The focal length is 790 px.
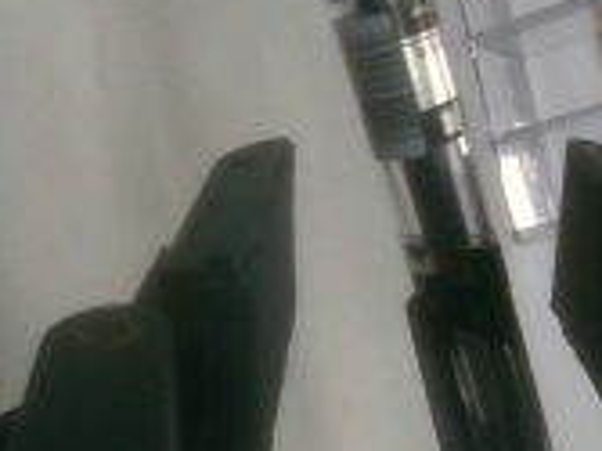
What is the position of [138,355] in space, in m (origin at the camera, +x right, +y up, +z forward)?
(-0.013, -0.010, 0.067)

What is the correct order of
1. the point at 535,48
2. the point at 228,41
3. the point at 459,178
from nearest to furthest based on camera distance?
the point at 459,178 < the point at 228,41 < the point at 535,48

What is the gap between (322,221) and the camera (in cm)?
21.2

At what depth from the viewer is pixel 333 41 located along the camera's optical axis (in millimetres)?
232

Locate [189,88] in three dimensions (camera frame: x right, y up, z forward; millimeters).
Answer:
(-25, 32, 181)

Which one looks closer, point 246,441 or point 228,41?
point 246,441

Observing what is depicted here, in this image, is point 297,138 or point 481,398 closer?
point 481,398

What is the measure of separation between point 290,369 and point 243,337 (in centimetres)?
12.0

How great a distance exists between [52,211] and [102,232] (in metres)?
0.01

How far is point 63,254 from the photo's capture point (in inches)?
5.83

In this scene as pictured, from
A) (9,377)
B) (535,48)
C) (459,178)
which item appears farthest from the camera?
(535,48)

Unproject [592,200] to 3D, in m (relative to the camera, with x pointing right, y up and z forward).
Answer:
(0.033, 0.003, 0.086)

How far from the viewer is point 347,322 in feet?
0.70

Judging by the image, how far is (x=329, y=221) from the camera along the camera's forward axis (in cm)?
21.4

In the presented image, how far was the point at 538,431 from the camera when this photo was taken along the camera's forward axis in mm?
98

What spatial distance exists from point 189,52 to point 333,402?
0.09 m

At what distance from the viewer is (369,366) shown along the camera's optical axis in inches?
8.51

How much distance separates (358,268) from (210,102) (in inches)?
2.58

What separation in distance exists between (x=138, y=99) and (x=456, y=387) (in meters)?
0.10

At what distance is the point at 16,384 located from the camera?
0.14 meters

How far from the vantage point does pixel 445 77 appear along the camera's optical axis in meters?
0.09
